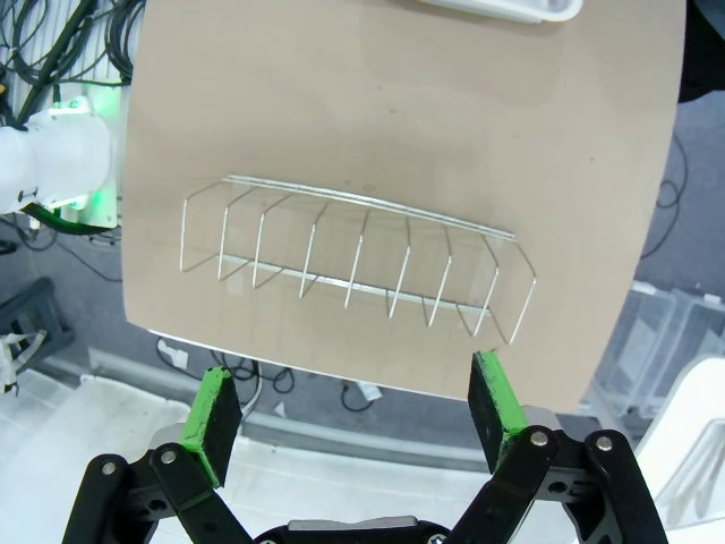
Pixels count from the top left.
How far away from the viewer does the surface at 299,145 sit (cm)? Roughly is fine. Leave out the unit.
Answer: 39
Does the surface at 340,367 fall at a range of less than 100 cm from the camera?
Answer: Yes
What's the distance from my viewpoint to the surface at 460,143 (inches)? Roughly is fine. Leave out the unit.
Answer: 15
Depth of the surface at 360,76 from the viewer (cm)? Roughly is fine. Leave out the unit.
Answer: 37
